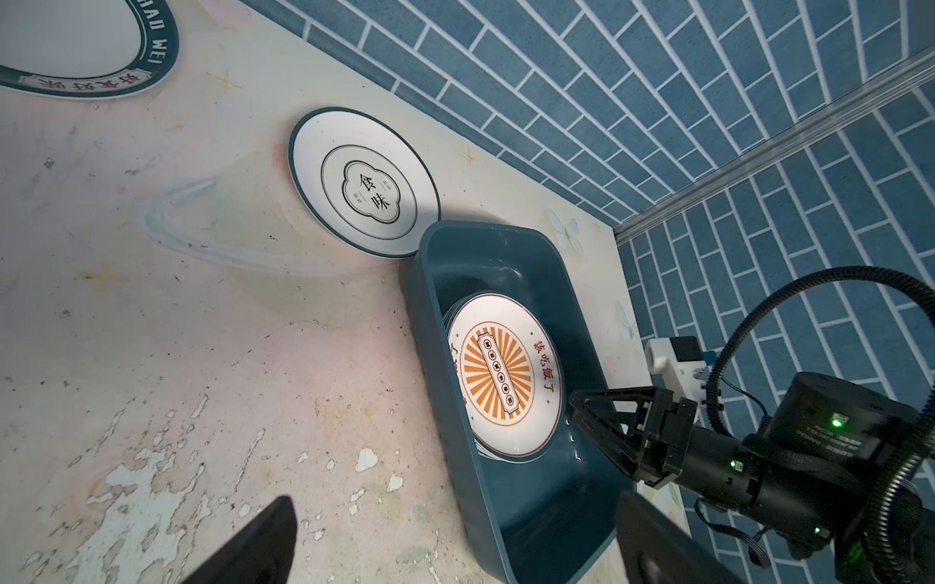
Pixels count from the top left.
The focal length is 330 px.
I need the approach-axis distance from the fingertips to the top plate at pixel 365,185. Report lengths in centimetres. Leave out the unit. 34.9
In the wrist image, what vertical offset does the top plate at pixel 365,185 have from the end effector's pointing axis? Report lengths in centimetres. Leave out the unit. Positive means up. 4.7
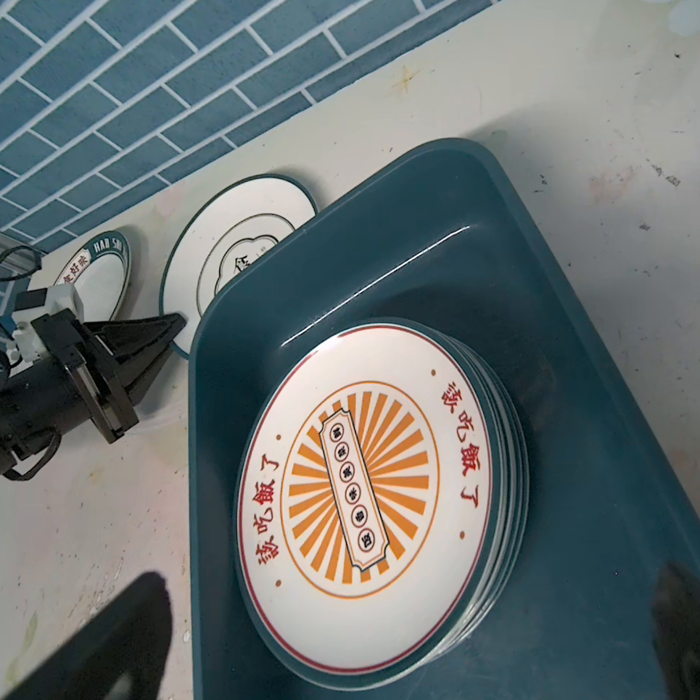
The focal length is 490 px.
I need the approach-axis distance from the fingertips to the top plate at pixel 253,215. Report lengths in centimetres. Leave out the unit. 42.0
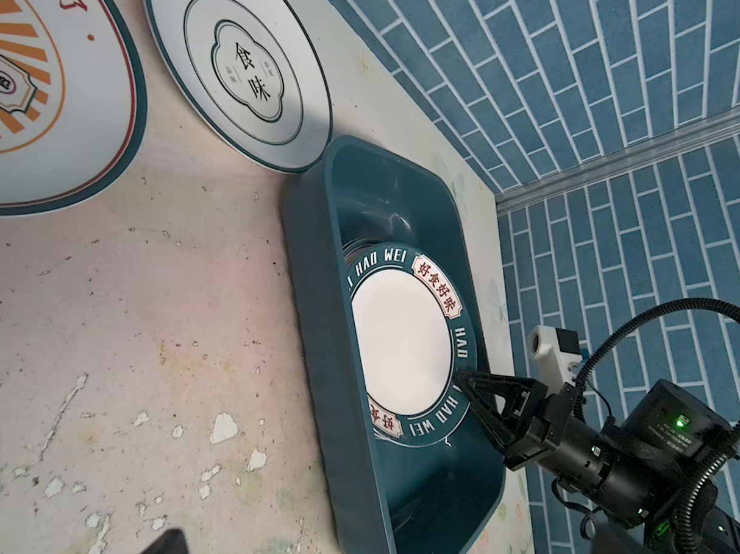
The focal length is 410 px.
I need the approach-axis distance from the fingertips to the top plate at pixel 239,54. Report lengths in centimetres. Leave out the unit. 34.1
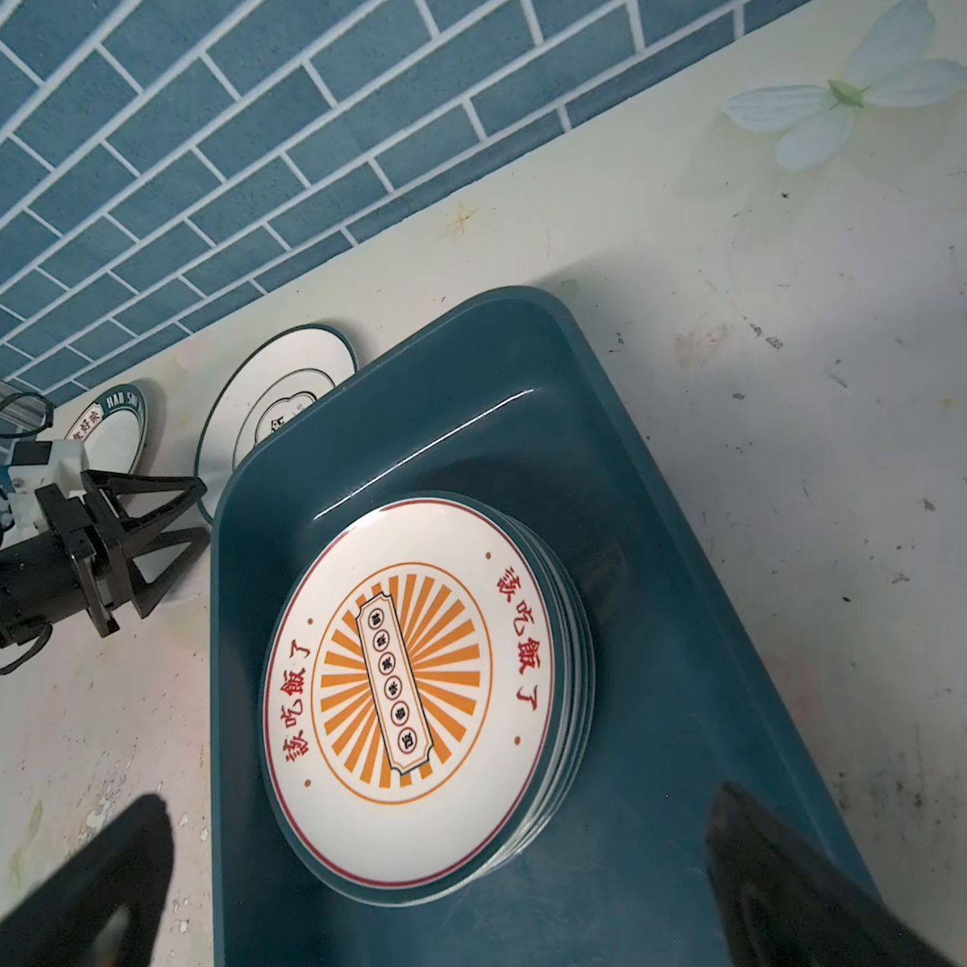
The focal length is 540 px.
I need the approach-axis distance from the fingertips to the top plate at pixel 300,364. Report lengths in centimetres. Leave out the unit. 42.1
